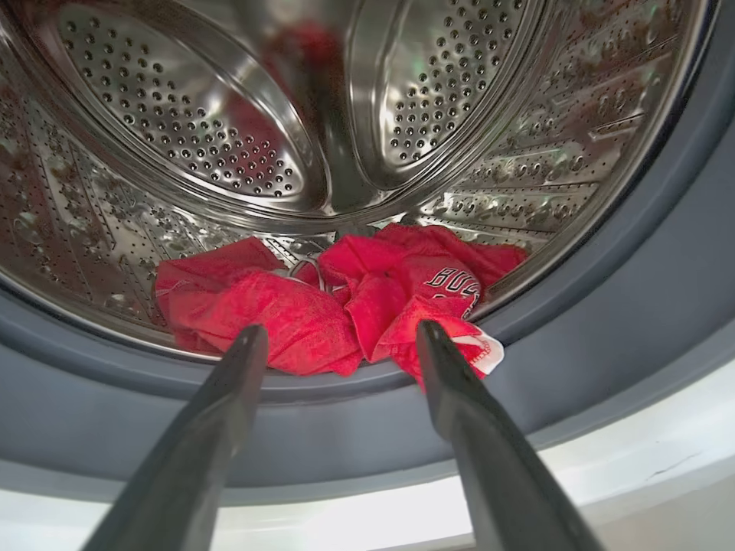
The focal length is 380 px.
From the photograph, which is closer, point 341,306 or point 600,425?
point 600,425

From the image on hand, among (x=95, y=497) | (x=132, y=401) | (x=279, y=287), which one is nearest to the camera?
(x=95, y=497)

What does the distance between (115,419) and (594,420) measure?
0.21m

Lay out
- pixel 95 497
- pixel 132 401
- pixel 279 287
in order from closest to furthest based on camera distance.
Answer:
pixel 95 497 → pixel 132 401 → pixel 279 287

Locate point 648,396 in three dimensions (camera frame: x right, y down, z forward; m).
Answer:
(0.106, 0.046, 0.144)

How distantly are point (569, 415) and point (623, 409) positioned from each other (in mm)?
22

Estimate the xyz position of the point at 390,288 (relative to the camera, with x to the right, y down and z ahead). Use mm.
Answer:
(15, 9, 243)

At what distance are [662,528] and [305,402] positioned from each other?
205 millimetres

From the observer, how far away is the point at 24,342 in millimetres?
156

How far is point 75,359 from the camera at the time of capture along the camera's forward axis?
6.83 inches

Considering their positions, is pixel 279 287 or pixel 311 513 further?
pixel 279 287

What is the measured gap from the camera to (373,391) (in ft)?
0.73

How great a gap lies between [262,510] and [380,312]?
11.9 centimetres

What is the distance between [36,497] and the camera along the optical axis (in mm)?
130

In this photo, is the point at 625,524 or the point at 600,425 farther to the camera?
the point at 625,524

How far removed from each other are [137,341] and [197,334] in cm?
3.6

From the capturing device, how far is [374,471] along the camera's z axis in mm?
195

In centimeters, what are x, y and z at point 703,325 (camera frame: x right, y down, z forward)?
(11.5, 1.7, 12.9)

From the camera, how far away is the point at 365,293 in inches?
9.32

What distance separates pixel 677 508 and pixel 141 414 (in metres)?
0.28

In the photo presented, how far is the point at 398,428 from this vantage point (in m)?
0.21

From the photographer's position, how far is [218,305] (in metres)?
0.24

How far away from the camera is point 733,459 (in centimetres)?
17.3
